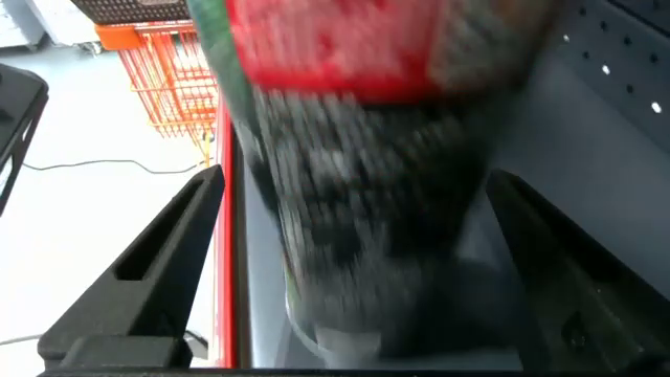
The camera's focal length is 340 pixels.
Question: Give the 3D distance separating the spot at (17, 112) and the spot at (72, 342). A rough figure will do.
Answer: 442 millimeters.

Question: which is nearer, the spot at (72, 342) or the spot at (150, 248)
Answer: The spot at (72, 342).

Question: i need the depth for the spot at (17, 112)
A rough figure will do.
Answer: 372 millimeters.

